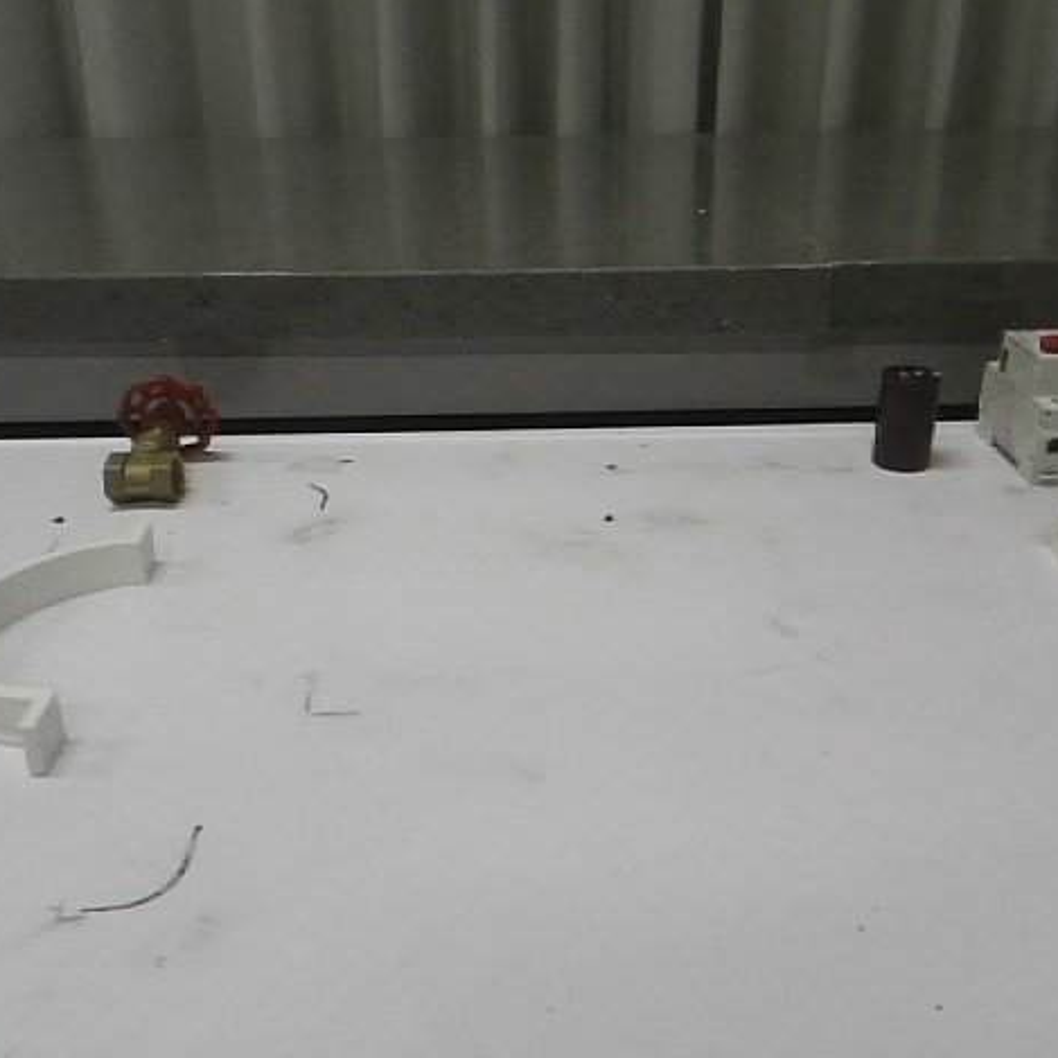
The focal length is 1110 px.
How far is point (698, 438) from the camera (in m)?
0.643
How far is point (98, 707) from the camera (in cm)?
41.0
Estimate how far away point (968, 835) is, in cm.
34.2
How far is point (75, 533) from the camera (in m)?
0.543
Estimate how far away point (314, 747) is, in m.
0.386
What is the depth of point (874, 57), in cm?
127.2
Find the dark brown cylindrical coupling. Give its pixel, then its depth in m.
(905, 395), 0.576 m
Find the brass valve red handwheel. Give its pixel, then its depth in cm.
(165, 416), 60.0 cm
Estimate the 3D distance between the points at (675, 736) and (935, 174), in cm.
104.7
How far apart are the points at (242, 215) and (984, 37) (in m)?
0.886
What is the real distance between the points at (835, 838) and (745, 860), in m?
0.031
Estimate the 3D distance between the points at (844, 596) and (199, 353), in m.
0.392
